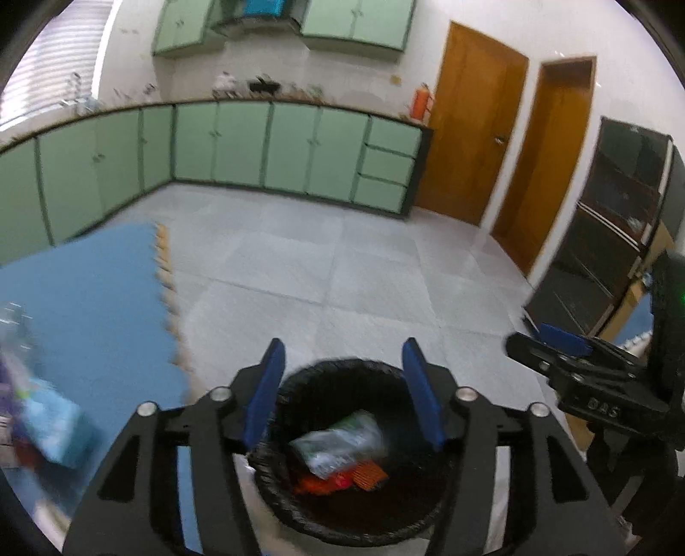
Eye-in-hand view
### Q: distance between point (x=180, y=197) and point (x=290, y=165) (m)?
approximately 0.91 m

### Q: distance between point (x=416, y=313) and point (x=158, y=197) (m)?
approximately 2.05 m

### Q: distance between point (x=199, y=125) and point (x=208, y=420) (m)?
approximately 2.38 m

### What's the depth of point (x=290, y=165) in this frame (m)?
approximately 1.84 m

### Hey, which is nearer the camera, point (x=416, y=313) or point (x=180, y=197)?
point (x=416, y=313)

